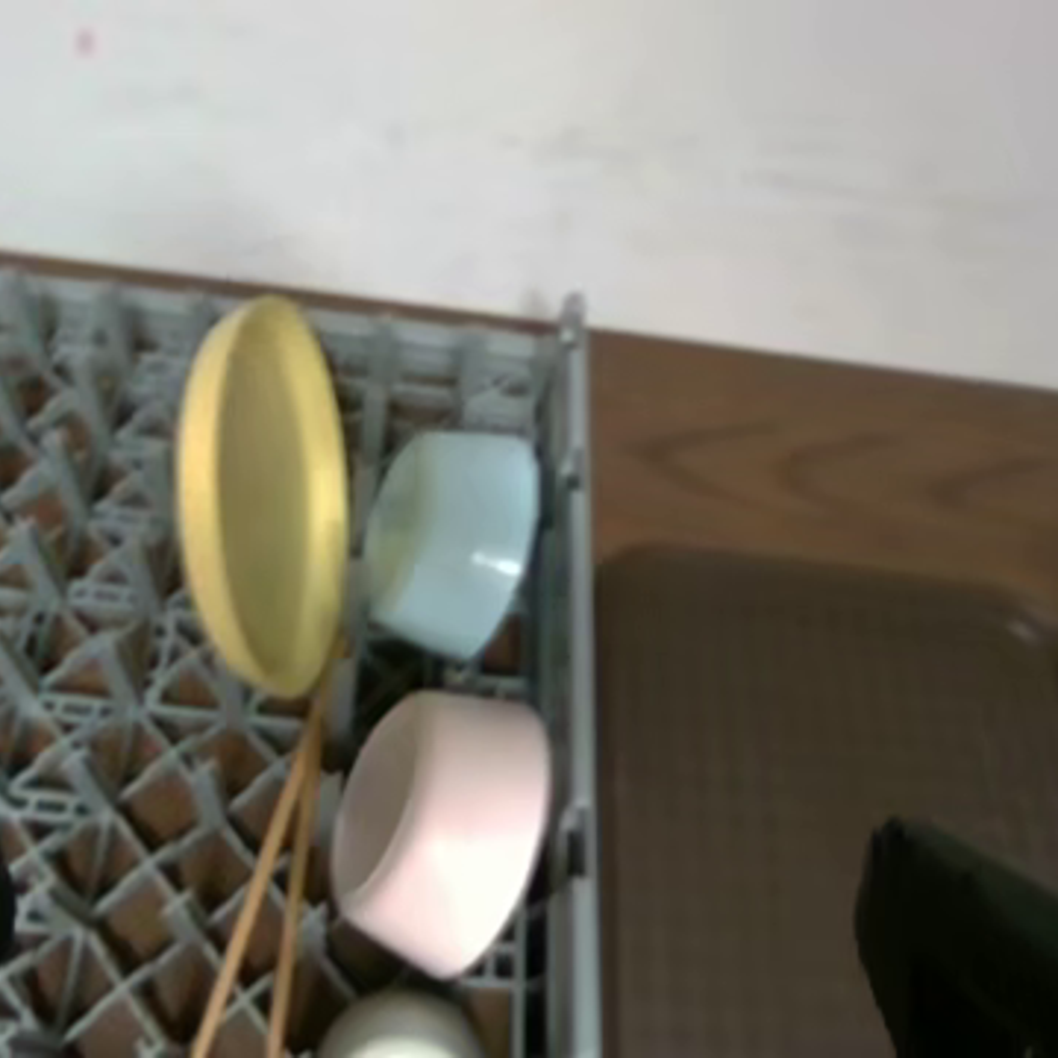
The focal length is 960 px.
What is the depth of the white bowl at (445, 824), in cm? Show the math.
Real size ≈ 10.7 cm
Opposite edges: (395, 952), (486, 697)
Apparent size = √((486 - 395)² + (952 - 697)²) = 271 px
Distance from the camera = focal length · real size / apparent size = 960 · 10.7 / 271 = 37.9 cm
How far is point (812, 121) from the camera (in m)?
0.532
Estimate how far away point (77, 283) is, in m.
0.607
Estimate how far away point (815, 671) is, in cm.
55.4
